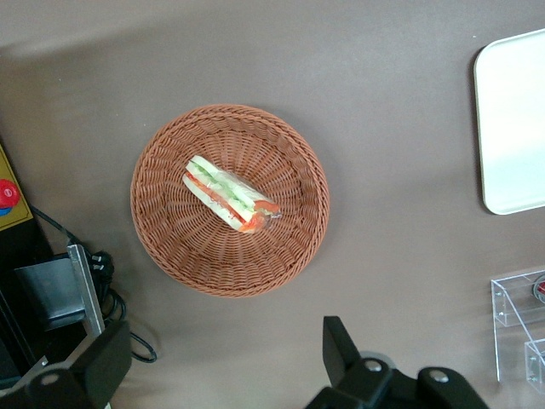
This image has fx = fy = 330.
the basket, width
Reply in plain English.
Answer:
About 11.4 inches, judging by the image.
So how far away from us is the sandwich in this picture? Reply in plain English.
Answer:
The sandwich sits about 16.5 inches away.
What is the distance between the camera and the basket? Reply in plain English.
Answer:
21.9 inches from the camera.
